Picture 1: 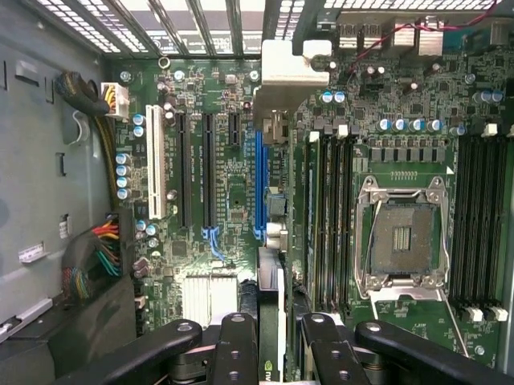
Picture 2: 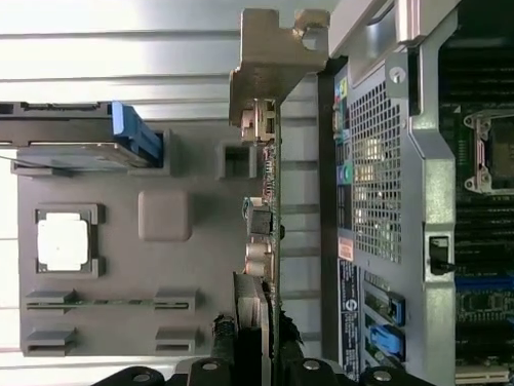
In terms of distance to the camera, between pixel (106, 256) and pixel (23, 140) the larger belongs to pixel (106, 256).
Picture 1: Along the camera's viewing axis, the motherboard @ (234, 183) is 10.0 inches out.
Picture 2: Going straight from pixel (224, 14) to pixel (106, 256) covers 9.5 inches.
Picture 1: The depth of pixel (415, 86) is 9.3 inches.
